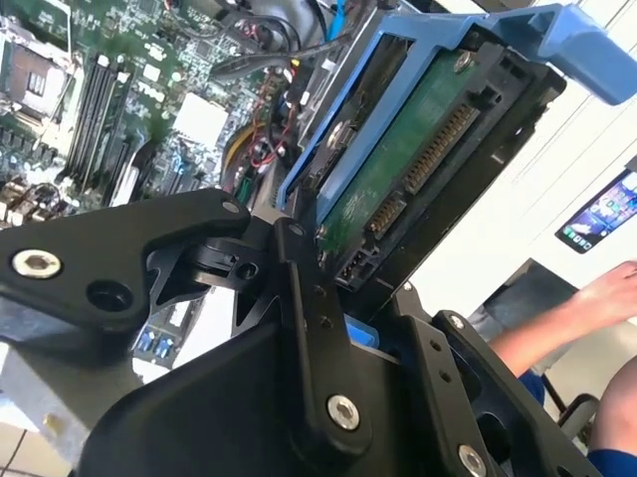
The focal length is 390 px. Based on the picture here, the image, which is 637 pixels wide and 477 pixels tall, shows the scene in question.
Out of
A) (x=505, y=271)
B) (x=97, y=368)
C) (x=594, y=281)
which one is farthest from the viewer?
(x=594, y=281)

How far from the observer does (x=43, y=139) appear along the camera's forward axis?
1.379 feet

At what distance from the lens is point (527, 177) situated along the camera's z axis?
18.76 inches

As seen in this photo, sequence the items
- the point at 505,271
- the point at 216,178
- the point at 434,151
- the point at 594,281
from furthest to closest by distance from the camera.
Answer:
the point at 594,281 → the point at 505,271 → the point at 216,178 → the point at 434,151

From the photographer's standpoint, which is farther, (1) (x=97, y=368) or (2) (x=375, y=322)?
(2) (x=375, y=322)

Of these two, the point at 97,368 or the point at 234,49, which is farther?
the point at 234,49

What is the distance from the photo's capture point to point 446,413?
7.4 cm

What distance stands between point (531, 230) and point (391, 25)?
456 millimetres

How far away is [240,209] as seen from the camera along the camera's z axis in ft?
0.347

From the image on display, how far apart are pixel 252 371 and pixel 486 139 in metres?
0.072

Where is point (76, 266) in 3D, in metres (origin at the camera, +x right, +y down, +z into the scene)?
(-0.040, 0.004, 0.064)

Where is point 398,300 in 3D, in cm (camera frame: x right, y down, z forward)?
(2.3, 1.7, 11.1)

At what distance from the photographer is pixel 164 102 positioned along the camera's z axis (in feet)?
1.320

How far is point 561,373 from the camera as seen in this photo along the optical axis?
1366 mm

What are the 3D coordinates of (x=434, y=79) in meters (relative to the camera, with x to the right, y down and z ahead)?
(0.031, -0.043, 0.104)

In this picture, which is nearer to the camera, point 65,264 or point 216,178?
point 65,264

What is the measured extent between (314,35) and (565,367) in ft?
4.862

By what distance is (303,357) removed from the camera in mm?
69

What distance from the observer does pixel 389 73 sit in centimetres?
13.5

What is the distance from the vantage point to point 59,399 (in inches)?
2.17

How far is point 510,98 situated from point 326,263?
64 millimetres

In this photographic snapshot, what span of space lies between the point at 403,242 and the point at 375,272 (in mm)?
12

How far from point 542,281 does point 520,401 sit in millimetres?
983
